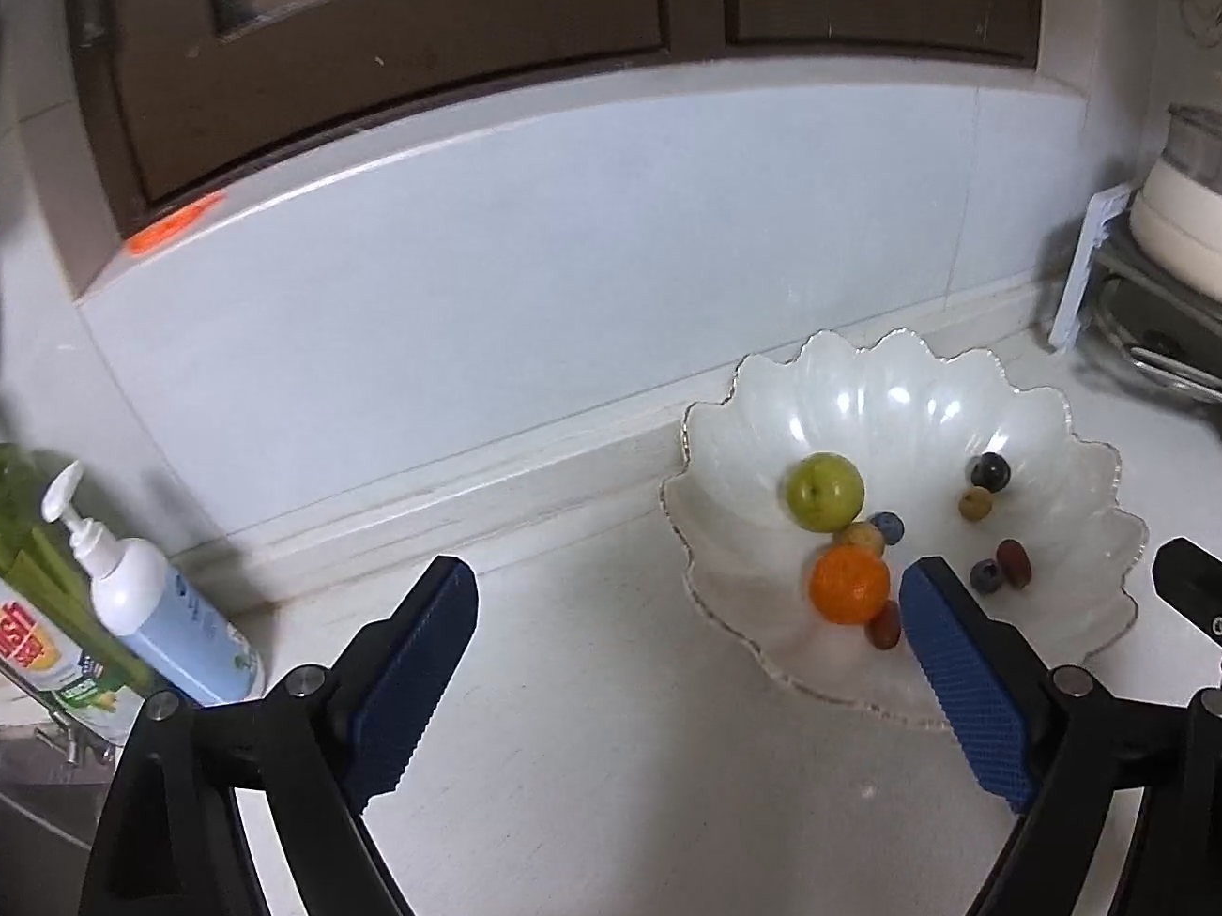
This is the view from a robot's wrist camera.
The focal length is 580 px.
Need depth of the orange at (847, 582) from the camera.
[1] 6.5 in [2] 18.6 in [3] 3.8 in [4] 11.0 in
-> 4
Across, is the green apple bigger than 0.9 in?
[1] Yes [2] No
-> 1
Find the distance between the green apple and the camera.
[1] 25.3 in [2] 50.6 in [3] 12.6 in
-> 3
